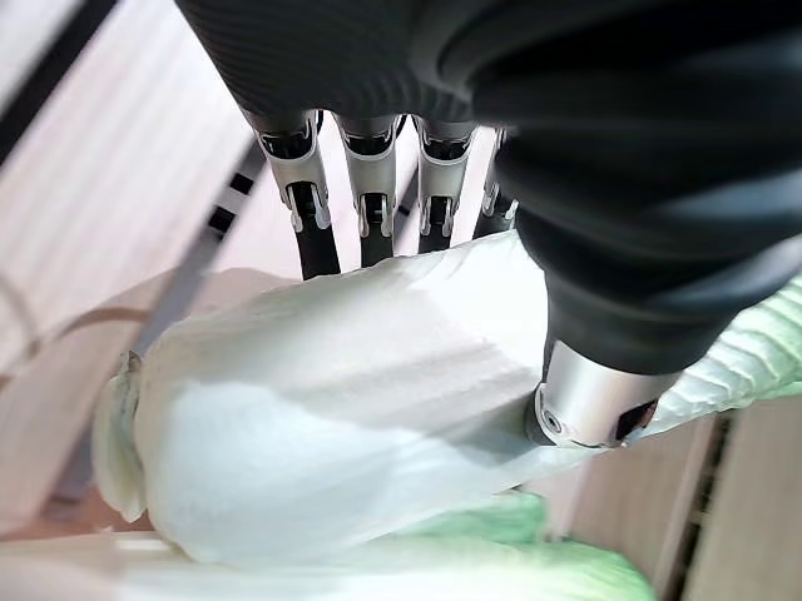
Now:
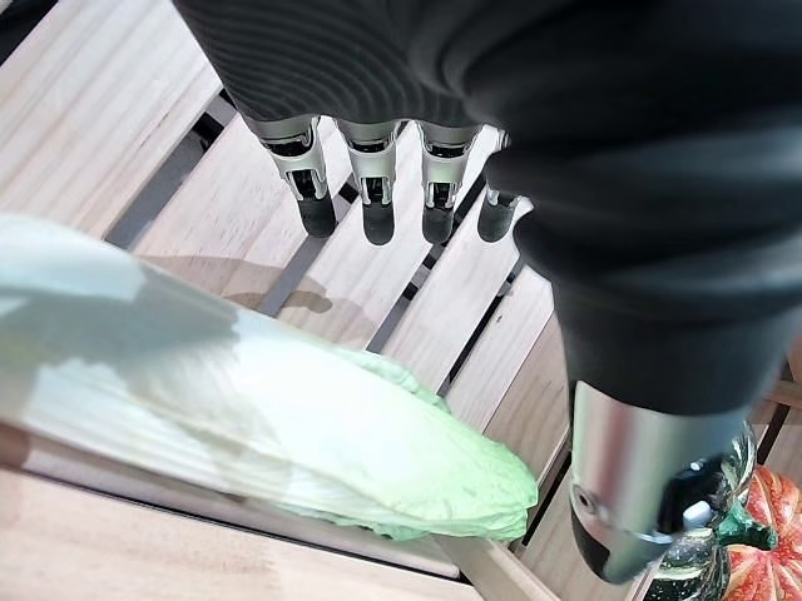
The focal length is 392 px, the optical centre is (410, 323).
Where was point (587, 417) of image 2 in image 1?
on the gripper
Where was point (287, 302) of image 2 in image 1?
hidden
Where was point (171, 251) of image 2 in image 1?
hidden
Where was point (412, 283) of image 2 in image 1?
hidden
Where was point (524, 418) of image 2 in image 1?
[608, 499]
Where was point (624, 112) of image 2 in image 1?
on the gripper
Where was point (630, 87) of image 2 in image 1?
on the gripper
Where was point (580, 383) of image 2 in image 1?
on the gripper
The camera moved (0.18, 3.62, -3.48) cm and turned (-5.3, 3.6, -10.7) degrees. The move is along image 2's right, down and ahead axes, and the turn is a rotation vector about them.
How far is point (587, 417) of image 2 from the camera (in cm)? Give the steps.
In image 1: it moves with the camera, so can't triangulate
Estimated depth ≈ 6.3 cm
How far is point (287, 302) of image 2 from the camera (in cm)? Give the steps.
In image 1: hidden, so can't triangulate
Estimated depth ≈ 23.1 cm
